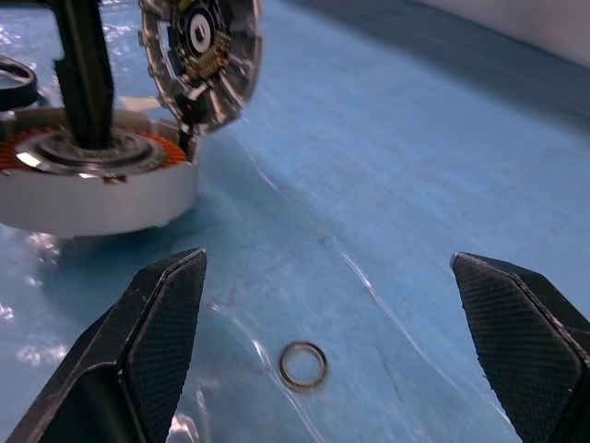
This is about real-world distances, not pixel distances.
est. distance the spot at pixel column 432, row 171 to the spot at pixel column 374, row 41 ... 9.7 inches
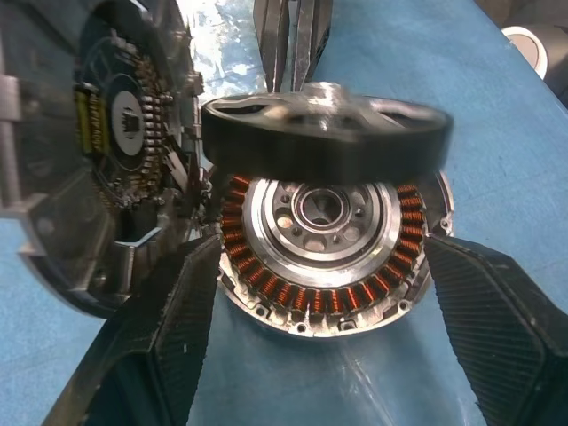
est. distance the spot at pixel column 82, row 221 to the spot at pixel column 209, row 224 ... 2.8 inches
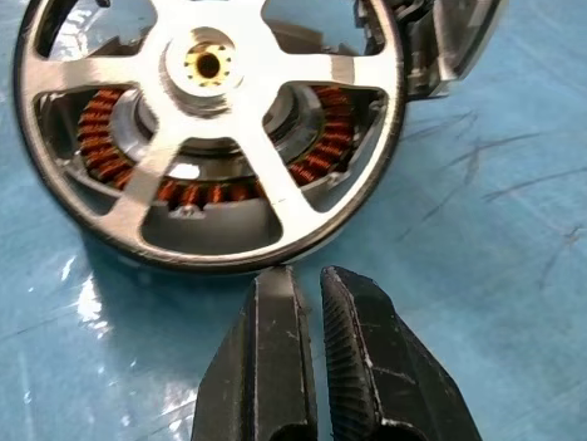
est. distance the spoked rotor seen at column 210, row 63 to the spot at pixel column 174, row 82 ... 0.3 inches
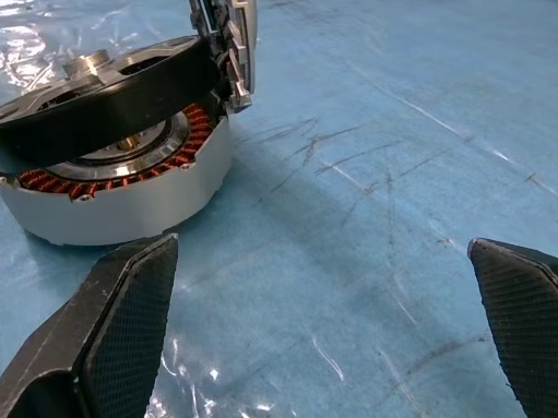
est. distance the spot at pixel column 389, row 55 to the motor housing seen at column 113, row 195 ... 8.9 inches
